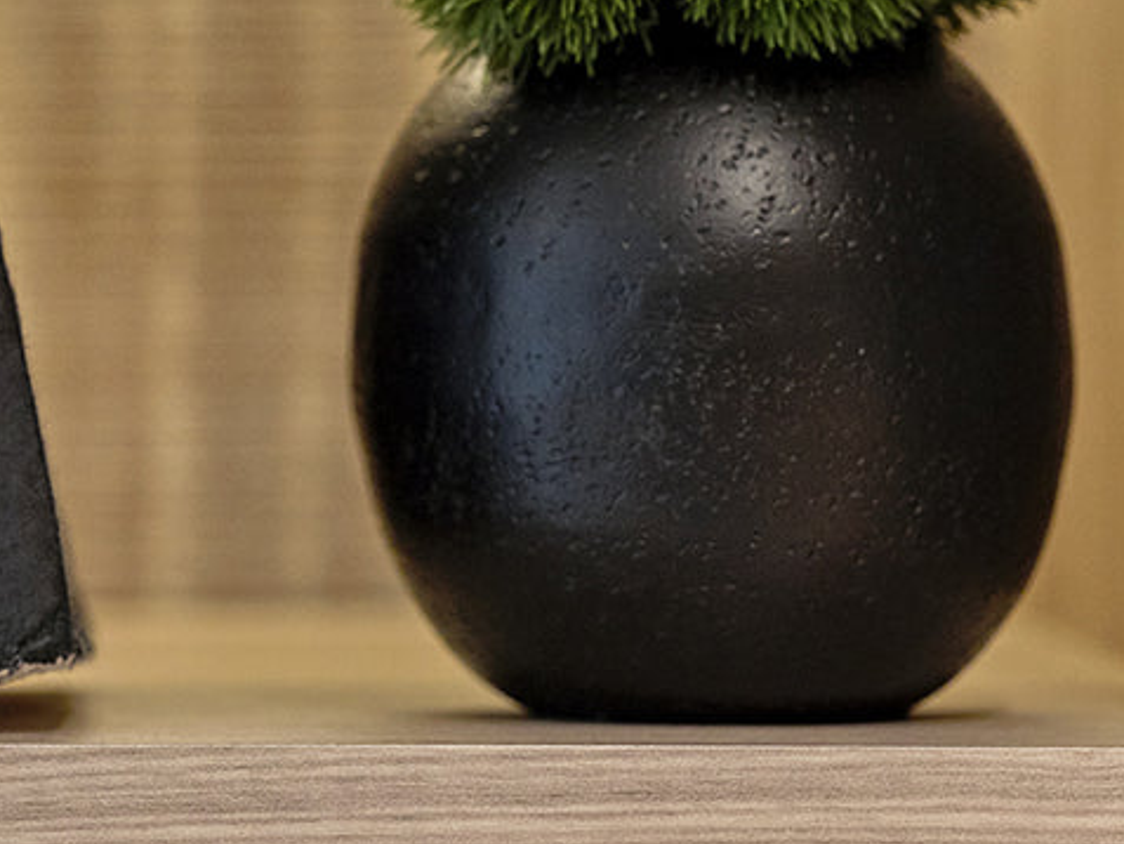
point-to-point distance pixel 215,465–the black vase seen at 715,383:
20.9 cm
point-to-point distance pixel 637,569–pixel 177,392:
20.4 cm
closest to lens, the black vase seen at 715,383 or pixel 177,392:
the black vase seen at 715,383
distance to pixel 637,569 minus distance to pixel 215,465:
-18.5 cm
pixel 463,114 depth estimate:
65.0 cm
